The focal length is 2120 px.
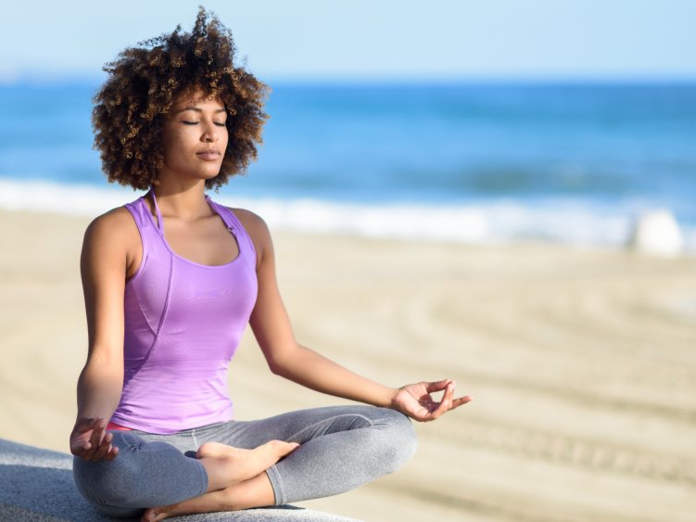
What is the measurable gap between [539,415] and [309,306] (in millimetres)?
6181

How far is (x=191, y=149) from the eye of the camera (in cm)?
567

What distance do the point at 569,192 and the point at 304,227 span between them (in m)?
14.0

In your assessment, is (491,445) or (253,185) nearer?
(491,445)

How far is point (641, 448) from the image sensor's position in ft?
34.6

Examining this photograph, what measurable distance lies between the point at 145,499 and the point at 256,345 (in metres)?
9.70

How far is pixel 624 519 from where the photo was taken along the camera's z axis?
859 centimetres

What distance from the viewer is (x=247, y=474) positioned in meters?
5.37

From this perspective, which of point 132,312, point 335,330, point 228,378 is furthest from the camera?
point 335,330

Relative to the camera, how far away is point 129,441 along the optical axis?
5.20 m

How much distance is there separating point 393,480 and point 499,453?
101 cm

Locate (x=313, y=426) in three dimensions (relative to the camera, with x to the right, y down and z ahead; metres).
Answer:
(-0.09, 0.44, 5.68)

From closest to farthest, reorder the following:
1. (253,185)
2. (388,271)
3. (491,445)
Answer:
(491,445)
(388,271)
(253,185)

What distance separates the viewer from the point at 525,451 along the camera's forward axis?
10369 mm

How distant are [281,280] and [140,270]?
1476cm

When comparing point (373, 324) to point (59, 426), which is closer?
point (59, 426)

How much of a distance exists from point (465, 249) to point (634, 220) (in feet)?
9.73

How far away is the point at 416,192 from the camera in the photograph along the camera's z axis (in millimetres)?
46722

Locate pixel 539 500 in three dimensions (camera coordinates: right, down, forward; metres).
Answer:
(0.81, 1.02, 9.00)

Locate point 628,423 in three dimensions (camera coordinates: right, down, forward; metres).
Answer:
(1.52, 0.88, 11.50)

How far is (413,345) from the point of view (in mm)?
15235

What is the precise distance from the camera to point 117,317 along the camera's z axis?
5245 mm
